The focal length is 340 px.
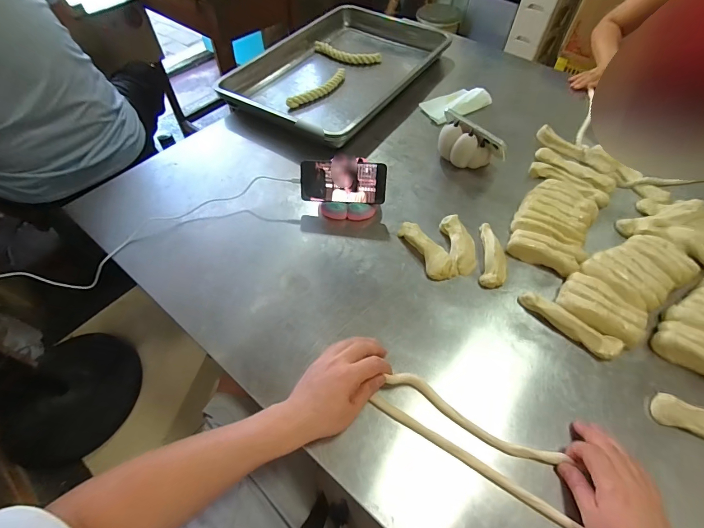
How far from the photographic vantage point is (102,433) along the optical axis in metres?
1.200

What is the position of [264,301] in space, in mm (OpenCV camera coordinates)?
(-148, 63, 576)

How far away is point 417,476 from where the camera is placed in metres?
0.428

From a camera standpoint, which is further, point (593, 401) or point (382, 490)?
point (593, 401)

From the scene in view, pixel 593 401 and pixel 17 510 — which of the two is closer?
pixel 17 510

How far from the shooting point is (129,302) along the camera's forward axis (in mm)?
1394

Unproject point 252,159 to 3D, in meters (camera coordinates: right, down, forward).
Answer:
(-0.235, -0.246, 0.808)

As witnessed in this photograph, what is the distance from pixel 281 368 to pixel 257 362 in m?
0.039

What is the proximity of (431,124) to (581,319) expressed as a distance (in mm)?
569

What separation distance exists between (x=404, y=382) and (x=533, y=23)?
2.117 metres

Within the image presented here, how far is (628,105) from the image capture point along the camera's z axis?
114.7 centimetres

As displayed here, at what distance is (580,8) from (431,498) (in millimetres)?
2104

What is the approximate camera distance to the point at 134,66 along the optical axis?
1.341 metres

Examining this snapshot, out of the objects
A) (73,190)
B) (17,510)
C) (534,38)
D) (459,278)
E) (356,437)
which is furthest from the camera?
(534,38)

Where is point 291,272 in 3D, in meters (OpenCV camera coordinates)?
(-0.108, 0.015, 0.605)

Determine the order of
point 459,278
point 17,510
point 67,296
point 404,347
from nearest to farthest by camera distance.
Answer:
point 17,510 → point 404,347 → point 459,278 → point 67,296

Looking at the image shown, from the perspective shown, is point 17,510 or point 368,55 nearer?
point 17,510

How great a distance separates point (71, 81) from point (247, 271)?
2.145ft

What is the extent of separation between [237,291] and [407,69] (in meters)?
0.826

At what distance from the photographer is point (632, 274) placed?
0.572 meters

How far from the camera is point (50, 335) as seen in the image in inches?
50.75

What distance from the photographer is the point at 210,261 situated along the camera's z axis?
624mm

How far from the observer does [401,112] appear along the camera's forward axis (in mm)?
879
